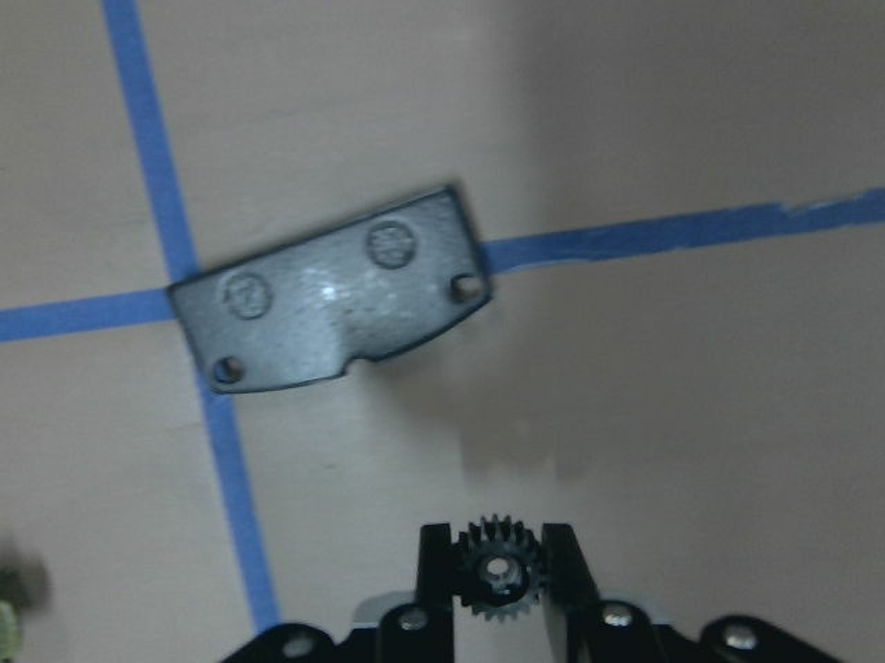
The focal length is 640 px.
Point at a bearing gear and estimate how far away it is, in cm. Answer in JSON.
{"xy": [499, 553], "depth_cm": 14.3}
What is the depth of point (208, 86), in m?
0.183
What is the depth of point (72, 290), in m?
0.196
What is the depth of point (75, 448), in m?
0.205
